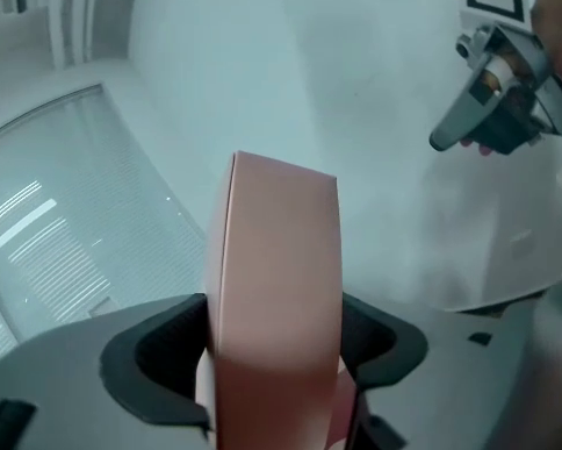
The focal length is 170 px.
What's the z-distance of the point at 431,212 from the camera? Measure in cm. ~47.4 cm
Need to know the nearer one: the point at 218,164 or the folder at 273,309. the folder at 273,309
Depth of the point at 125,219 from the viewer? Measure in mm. ~657 mm
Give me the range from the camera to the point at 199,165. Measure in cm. ~92.6 cm
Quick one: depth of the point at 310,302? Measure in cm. ~7.1 cm
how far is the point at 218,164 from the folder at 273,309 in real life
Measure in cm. ~96.2 cm
